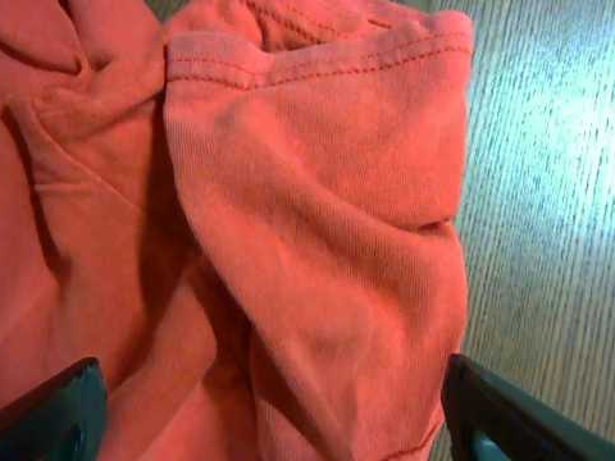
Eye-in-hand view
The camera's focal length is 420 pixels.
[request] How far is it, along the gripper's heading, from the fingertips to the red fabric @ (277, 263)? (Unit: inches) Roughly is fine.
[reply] 1 in
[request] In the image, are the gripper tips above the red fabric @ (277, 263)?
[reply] no
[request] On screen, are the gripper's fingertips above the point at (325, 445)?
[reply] yes
